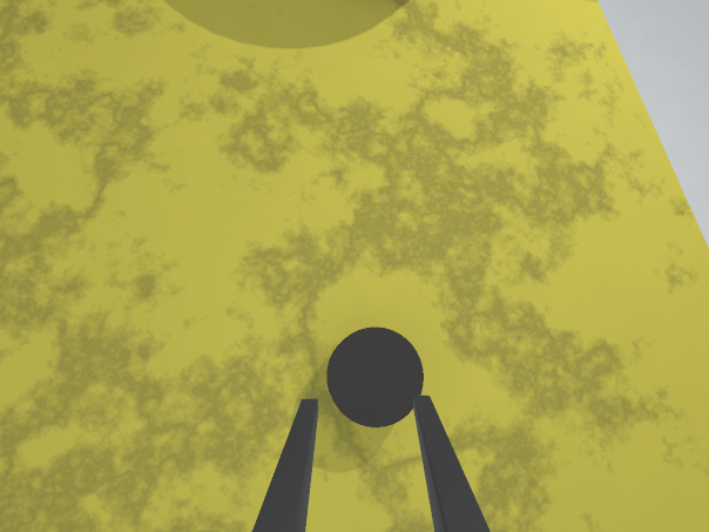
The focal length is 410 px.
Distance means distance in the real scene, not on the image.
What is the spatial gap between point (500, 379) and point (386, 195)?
11.8 cm

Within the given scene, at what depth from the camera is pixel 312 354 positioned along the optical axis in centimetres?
21.3

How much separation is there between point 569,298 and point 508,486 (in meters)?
0.105

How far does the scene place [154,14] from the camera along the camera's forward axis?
0.251 meters

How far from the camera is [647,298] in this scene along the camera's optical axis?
0.779 feet

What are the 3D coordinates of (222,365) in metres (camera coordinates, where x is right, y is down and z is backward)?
(-0.066, 0.050, -0.208)

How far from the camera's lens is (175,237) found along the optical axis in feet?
0.724

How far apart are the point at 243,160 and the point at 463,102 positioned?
0.139 m

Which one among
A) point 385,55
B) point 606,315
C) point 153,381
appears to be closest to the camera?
point 153,381

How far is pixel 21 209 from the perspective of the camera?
21.7 cm

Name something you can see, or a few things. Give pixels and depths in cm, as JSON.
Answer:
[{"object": "cap", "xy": [375, 377], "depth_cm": 19.8}]

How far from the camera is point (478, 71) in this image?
0.863 feet

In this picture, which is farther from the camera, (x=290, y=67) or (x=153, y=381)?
(x=290, y=67)

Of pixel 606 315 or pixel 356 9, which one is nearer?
pixel 606 315

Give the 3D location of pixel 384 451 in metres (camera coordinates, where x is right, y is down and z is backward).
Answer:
(0.015, 0.092, -0.206)

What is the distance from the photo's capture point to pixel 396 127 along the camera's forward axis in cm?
24.8

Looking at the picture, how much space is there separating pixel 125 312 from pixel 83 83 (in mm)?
135

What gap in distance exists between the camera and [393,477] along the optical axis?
8.00 inches
